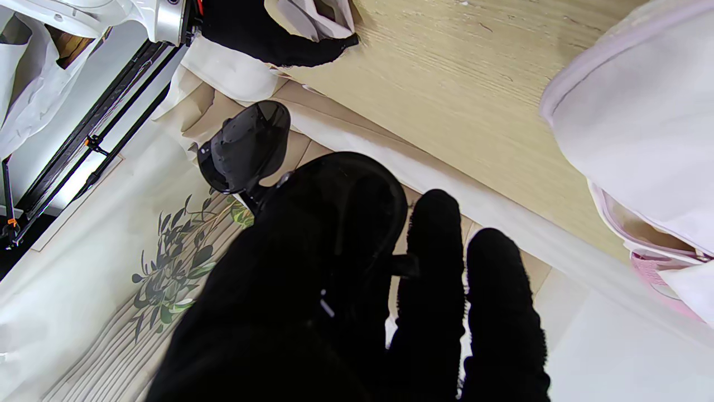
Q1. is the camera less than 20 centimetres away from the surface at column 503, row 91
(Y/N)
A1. N

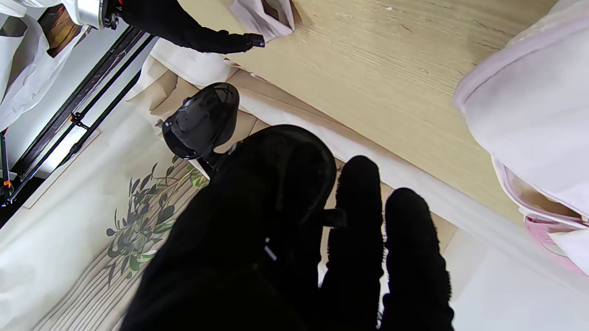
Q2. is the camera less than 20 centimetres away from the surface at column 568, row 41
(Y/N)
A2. Y

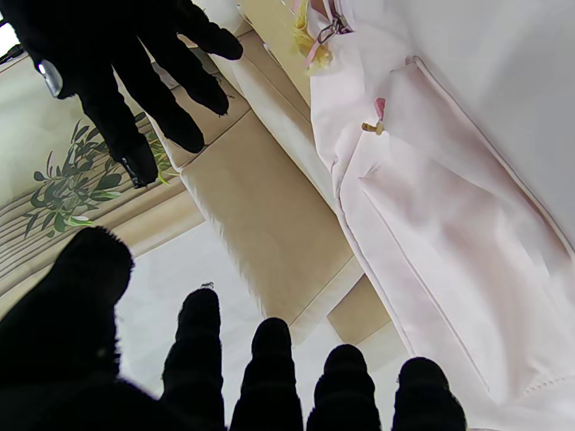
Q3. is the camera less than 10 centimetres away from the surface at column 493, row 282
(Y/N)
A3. N

